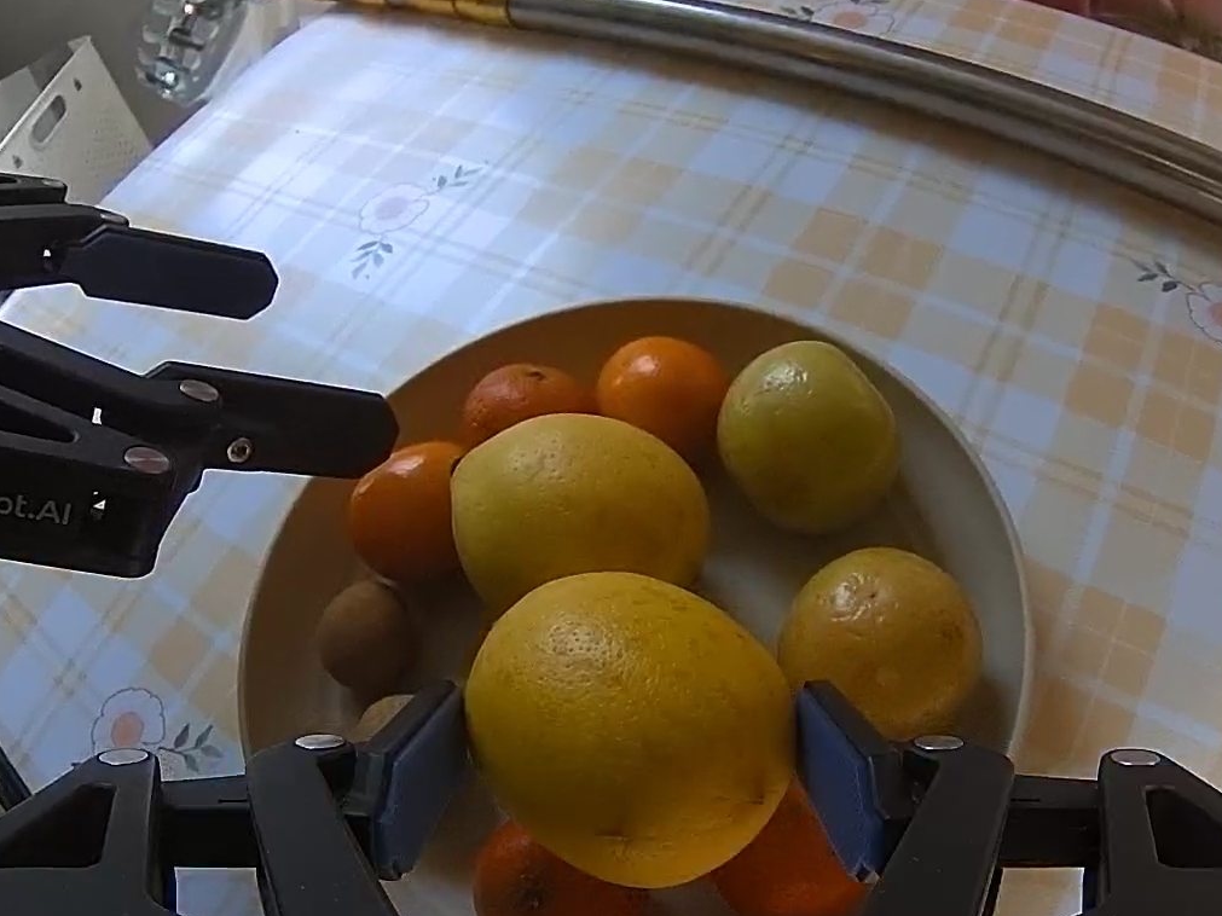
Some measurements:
For the lemon at (627, 722), the width is 50 millimeters.
From the viewpoint of this photo, the long metal rod at (1192, 177) is 267 millimeters away.
Between the lemon at (627, 722) and the fruit bowl at (944, 509), the distance is 133 millimeters.
Checking the fruit bowl against the lemon at (627, 722), the one with less depth is the lemon.
